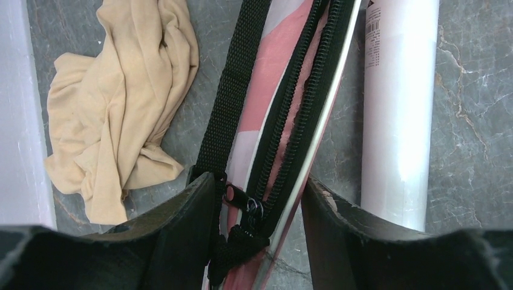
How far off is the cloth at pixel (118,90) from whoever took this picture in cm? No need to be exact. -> 33 cm
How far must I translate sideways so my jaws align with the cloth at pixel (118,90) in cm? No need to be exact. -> Left 18 cm
